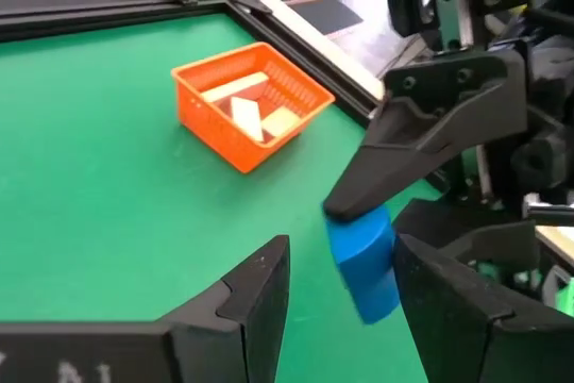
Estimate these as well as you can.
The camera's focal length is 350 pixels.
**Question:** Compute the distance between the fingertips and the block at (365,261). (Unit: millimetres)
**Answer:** 8 mm

